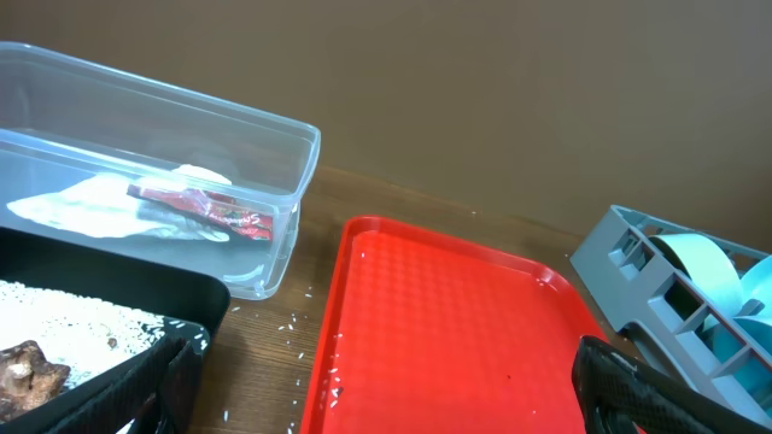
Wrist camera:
Fingertips to the red tray at (x=456, y=321): how far? Roughly is fine. around 309 mm
Tool tip moves 120 mm along its heading. Still short of the black tray at (x=44, y=263) afterwards? yes
The black tray at (x=44, y=263) is on the left or the right of the end effector? left
